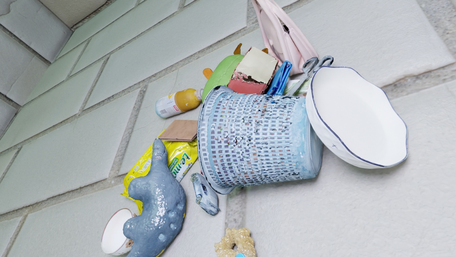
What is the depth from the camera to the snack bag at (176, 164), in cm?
90.2
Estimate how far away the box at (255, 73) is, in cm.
78.7
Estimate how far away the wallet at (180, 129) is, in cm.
89.2
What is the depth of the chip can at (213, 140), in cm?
79.2
